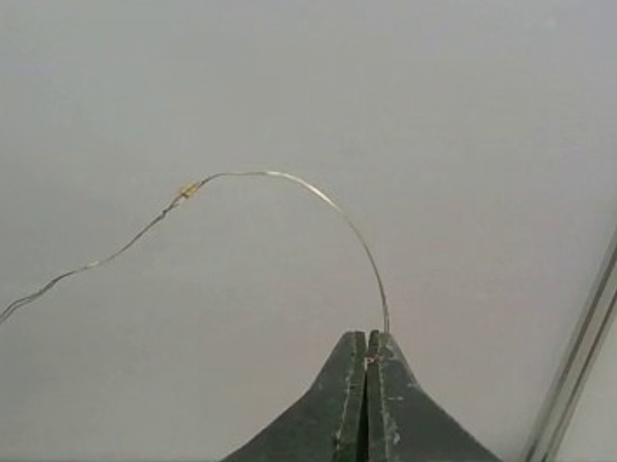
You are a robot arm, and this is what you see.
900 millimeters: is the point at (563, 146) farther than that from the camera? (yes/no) no
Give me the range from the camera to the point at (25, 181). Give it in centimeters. about 54.3 centimeters
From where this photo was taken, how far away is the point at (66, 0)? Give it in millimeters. about 503 millimeters
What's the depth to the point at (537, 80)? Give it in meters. about 0.666 meters
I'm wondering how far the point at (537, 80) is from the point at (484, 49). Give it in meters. about 0.076 meters
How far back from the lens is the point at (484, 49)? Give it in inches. about 24.8 inches
